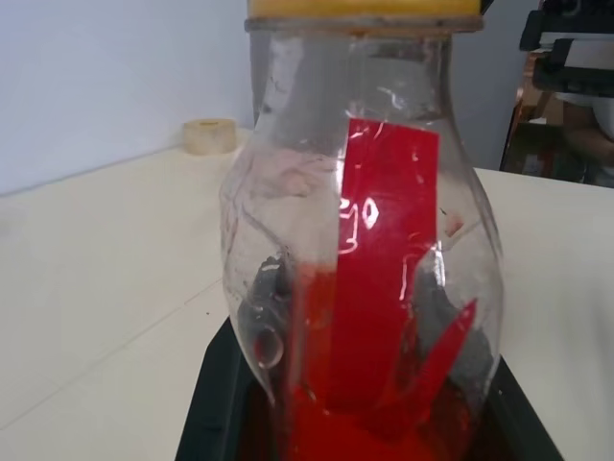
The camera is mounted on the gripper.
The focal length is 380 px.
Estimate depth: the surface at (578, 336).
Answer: 0.273 m or so.
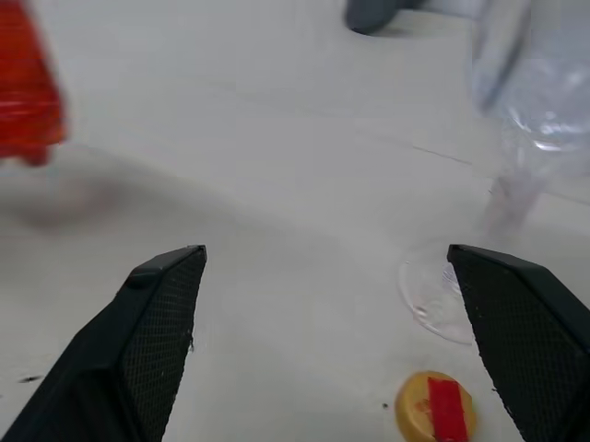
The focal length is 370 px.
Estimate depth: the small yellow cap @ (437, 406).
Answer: 0.158 m or so.
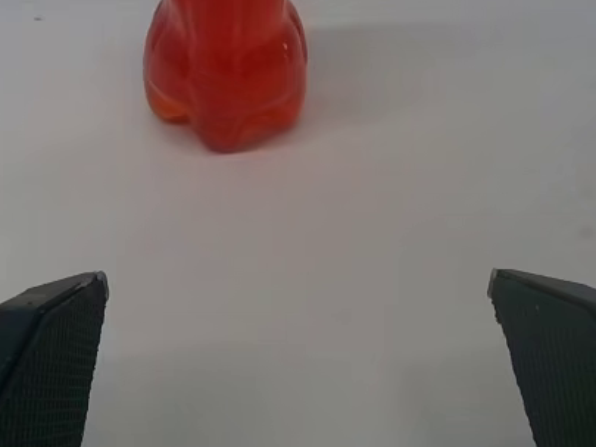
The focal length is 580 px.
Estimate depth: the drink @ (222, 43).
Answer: 0.176 m or so.
